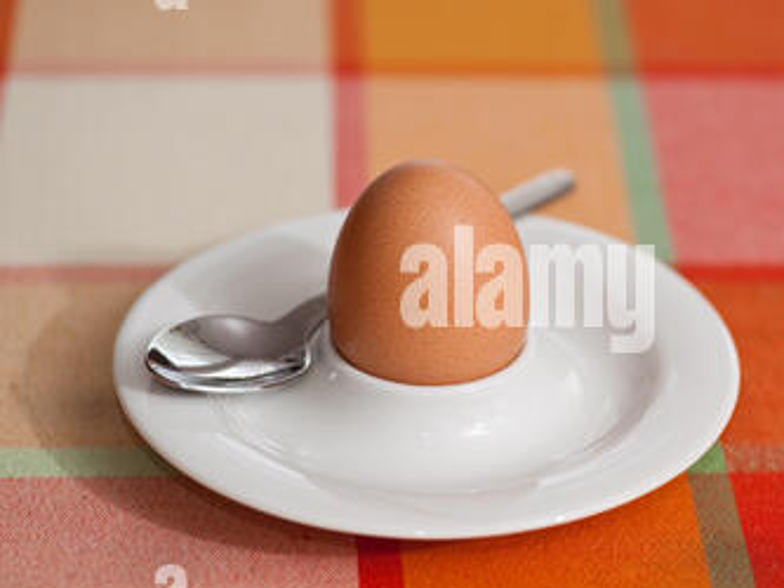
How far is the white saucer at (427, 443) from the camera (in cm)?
53.3
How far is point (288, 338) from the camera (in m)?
0.549
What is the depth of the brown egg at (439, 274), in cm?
53.3
